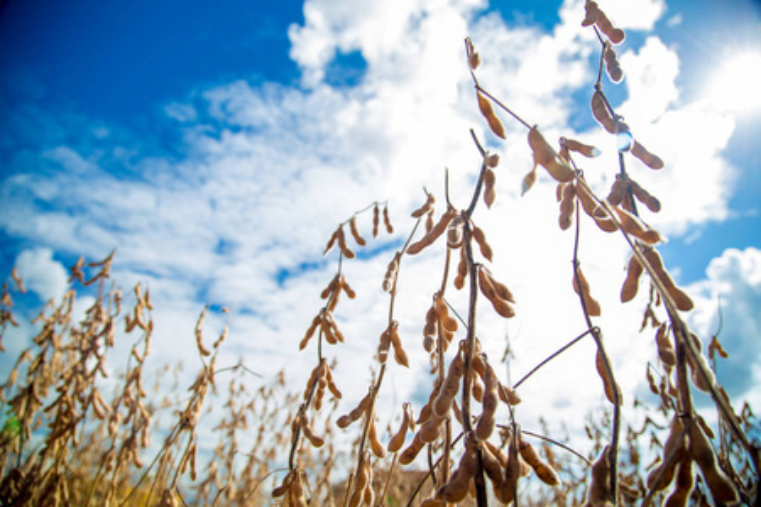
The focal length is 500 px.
(1) In this picture, how far from the camera is the dried soybean pod seen at (487, 404)?
(1) 321 mm
(2) 157 mm
(3) 653 mm
Solution: 1
